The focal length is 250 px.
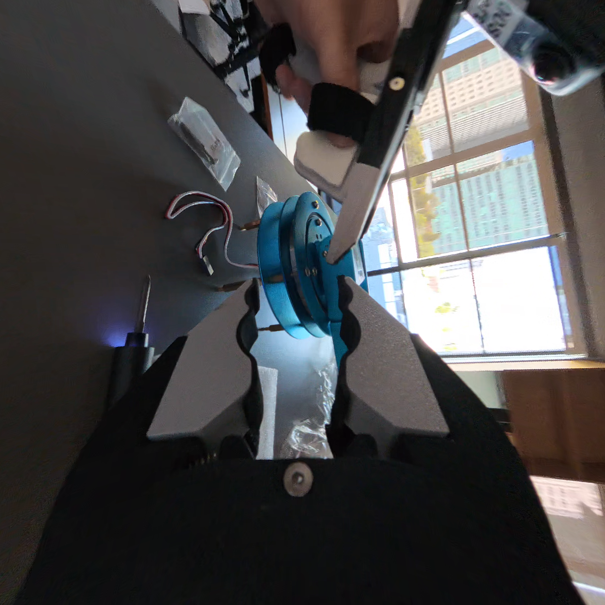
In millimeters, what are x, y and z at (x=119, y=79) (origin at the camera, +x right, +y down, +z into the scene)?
(-107, -131, 149)

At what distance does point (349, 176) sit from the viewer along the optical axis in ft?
0.49

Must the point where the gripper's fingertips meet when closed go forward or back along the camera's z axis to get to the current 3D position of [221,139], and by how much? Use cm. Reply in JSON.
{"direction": "forward", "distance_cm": 6.4}

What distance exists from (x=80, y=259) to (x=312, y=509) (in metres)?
0.14

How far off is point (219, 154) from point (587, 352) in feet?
11.83

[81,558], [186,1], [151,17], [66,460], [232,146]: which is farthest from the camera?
[186,1]

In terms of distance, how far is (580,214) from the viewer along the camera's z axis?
2.40 meters

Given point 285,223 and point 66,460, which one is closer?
point 66,460

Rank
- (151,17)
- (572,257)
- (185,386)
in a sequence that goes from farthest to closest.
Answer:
(572,257)
(151,17)
(185,386)

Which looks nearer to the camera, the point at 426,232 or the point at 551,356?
the point at 551,356

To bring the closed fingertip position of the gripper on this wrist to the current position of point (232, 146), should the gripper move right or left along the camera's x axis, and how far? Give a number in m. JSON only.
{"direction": "left", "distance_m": 0.066}

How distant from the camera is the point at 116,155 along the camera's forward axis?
0.463 feet

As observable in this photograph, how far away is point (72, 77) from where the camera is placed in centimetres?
12.7

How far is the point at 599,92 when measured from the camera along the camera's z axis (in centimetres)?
232.9

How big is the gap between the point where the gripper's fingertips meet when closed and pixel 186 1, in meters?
1.09

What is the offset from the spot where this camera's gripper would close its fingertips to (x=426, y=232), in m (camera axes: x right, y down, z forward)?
(1.582, -0.884, 3.081)

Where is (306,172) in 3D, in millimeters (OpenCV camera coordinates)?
(3, -84, 164)

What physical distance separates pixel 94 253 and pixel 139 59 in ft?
0.45

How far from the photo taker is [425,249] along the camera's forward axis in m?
3.23

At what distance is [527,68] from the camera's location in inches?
5.81

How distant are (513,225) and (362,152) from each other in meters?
3.65

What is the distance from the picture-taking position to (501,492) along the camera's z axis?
0.05m

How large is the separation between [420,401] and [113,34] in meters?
0.25

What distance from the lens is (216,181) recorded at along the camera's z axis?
21.5 cm

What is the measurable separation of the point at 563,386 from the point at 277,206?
3.22 m

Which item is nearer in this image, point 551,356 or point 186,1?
point 186,1

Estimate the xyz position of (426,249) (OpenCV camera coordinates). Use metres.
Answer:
(1.579, -0.672, 3.232)
